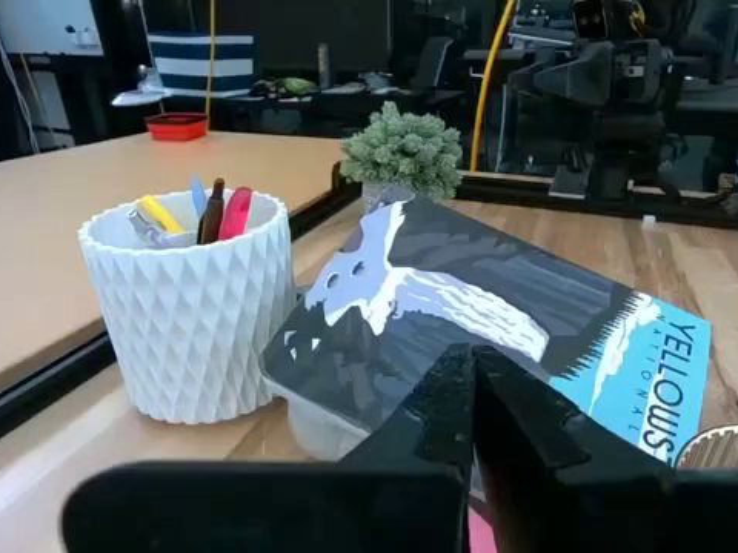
1. What's the z-distance of the surface at column 166, row 433 from the camera? Answer in a sentence.
The camera is 12.6 in from the surface at column 166, row 433.
2. Roughly how far is the surface at column 411, row 269 from the surface at column 585, row 218 in the actual scene? Tell me briefly.
Just about 18.8 in.
3. How far back from the lens is the surface at column 132, row 386? Tell me briefly.
Looks like 12.6 in.
4. What distance separates the surface at column 585, row 218 from the camera? Tell me briefly.
About 25.9 in from the camera.
5. Report the depth value at the surface at column 411, row 269. Answer in a sentence.
That's 10.8 in.
6. Need depth of the surface at column 93, row 410 from the camera. Answer in a sentence.
I'd say 13.5 in.
